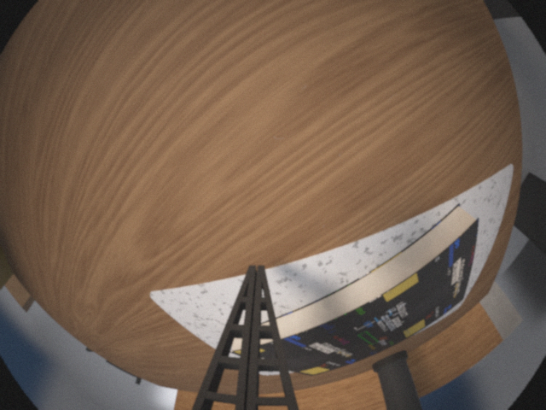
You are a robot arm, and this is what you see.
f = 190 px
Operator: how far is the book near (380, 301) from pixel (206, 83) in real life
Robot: About 17.2 cm
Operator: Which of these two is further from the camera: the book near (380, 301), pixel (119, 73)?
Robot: The book near (380, 301)
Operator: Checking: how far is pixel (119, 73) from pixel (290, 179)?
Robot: About 11.6 cm
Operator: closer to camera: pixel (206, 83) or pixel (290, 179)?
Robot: Pixel (206, 83)
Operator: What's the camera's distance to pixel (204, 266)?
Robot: About 12.6 cm
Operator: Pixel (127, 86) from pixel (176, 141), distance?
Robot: About 4.6 cm
